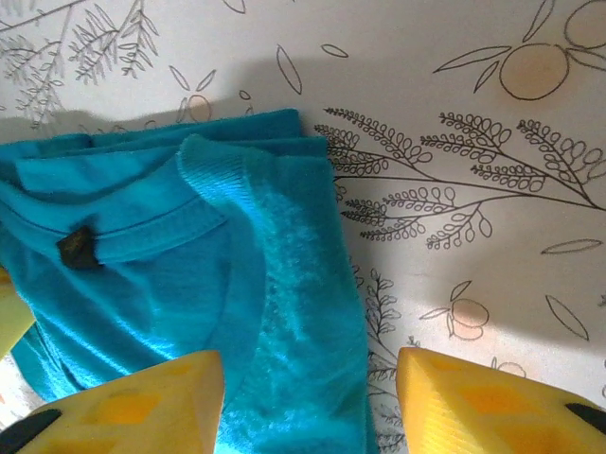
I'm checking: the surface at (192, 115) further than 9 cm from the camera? yes
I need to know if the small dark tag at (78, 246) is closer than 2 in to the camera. no
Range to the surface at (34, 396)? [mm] Depth: 345 mm.
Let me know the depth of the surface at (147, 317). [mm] Approximately 127 mm.
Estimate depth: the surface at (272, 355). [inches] About 3.9 in from the camera.
